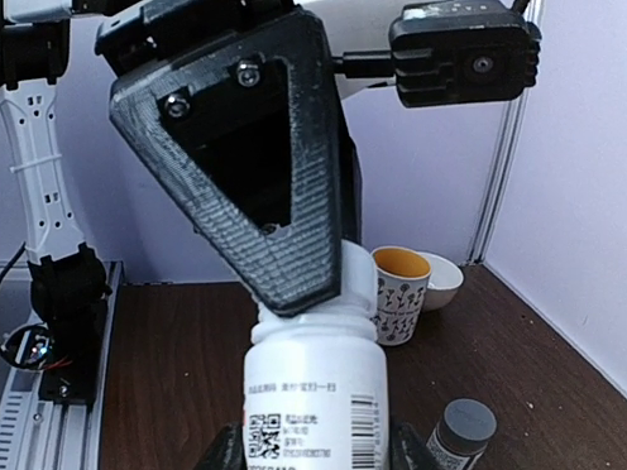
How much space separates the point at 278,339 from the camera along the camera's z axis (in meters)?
0.087

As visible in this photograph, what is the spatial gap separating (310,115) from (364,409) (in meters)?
0.067

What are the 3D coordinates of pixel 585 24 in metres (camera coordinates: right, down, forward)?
(0.480, -0.362, 0.582)

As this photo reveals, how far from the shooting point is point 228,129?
11.8 centimetres

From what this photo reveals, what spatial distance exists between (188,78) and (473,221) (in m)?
0.856

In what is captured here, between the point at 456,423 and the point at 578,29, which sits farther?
the point at 578,29

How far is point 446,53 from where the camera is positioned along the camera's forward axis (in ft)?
0.433

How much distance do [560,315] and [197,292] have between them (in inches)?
24.90

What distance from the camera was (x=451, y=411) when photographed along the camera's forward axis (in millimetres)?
356

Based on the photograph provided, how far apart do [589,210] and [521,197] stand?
0.173m

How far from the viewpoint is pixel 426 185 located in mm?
796

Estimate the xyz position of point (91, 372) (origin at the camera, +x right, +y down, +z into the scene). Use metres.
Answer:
(-0.268, 0.169, 0.456)

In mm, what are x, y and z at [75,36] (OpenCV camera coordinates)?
(-345, -284, 507)

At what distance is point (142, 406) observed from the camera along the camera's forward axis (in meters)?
0.439

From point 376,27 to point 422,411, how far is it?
46.4 cm

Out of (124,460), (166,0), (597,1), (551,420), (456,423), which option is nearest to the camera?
(166,0)

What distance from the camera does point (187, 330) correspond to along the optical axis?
0.571 m

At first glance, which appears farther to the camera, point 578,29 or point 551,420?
point 578,29

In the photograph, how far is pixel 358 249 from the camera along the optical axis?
0.098 meters

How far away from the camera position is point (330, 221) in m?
0.090

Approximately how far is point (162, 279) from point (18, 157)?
1.274 ft

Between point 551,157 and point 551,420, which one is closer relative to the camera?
point 551,420

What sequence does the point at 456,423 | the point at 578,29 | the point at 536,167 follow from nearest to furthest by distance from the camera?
the point at 456,423 → the point at 578,29 → the point at 536,167
